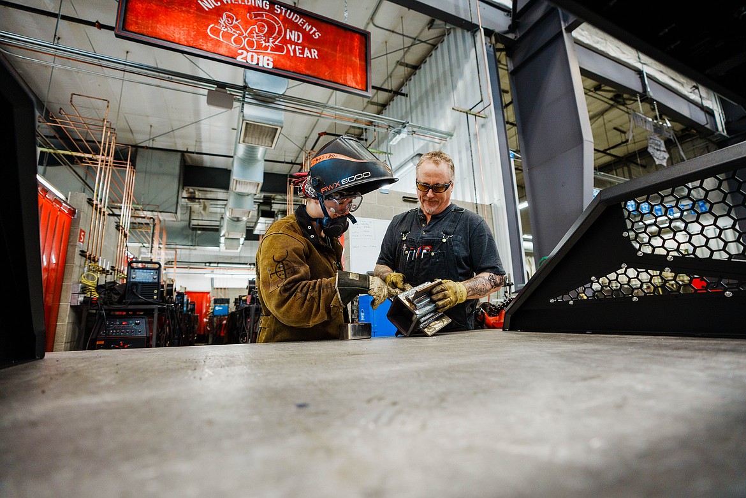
Please work out how wide the welding helmet at column 345, row 170 is.
Answer:
0.24 m
What's the length of the vector from the welding glove at column 360, row 286 to the welding helmet at column 345, row 170?
Answer:
0.49 m
